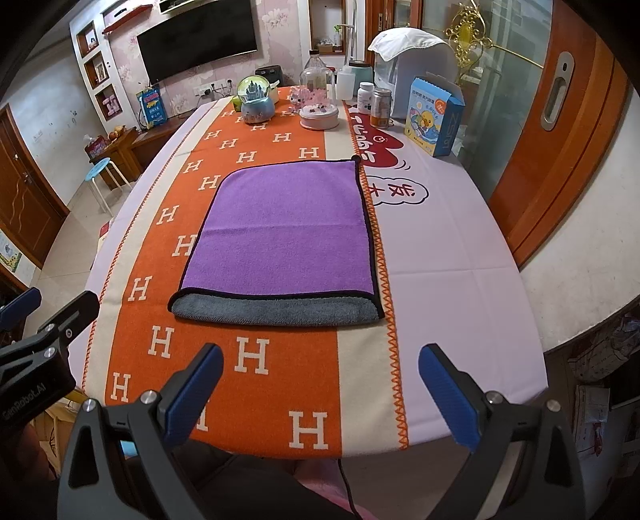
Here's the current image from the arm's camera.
<question>the grey underside, width</question>
<answer>3.4 cm</answer>
<question>which is deeper the grey underside or the blue duck box at x=436, y=102</question>
<answer>the blue duck box</answer>
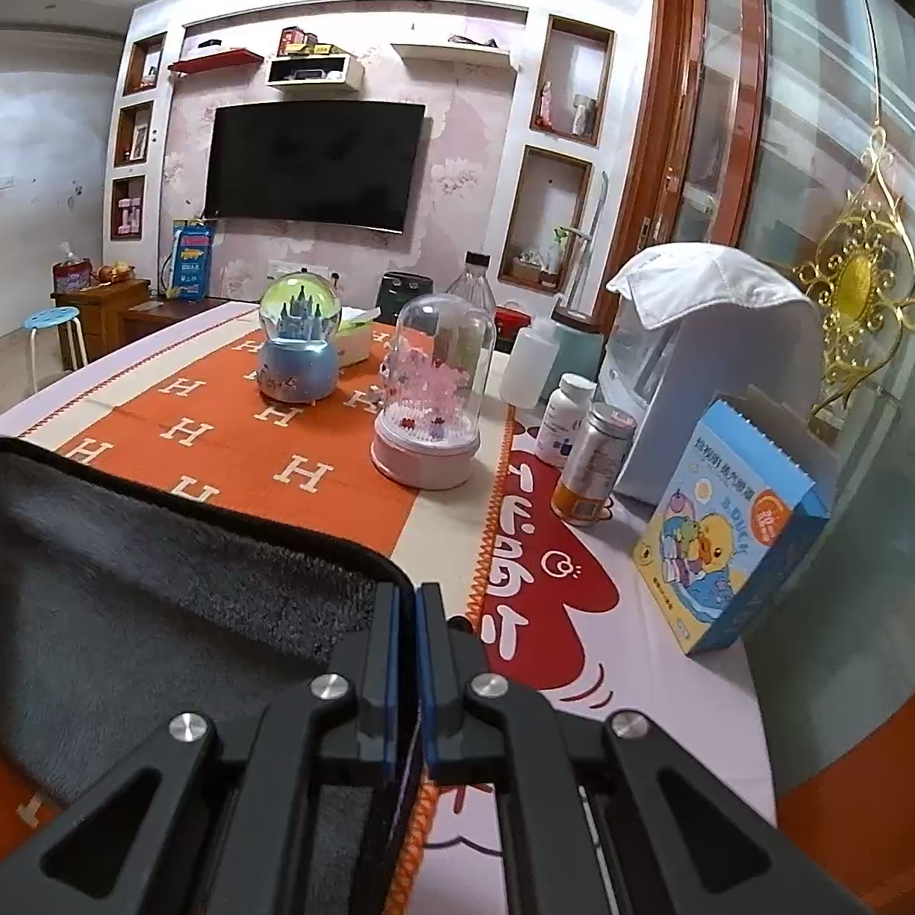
<question>the snow globe at x=438, y=358, width</question>
<answer>9.6 cm</answer>
<question>which is deeper the snow globe at x=438, y=358 or the blue duck box at x=745, y=506</question>
<answer>the snow globe</answer>
